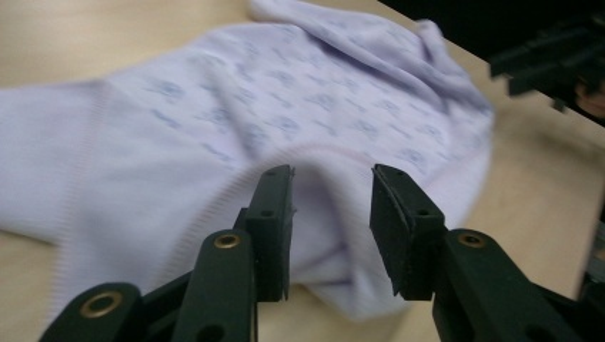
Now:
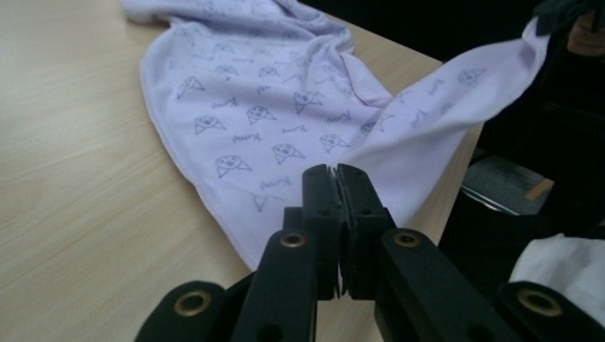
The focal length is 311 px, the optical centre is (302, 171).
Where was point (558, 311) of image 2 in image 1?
on the gripper
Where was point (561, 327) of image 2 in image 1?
on the gripper
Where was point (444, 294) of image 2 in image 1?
on the gripper
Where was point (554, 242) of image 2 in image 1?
out of view
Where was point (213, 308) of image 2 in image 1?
on the gripper
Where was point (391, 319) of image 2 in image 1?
on the gripper
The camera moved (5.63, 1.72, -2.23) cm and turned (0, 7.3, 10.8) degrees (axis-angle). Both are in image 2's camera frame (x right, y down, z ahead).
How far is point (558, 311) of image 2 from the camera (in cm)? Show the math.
Same point in image 1: it moves with the camera, so can't triangulate
Estimated depth ~ 5.3 cm
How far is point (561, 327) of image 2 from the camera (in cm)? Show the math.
Same point in image 1: it moves with the camera, so can't triangulate
Estimated depth ~ 5.0 cm
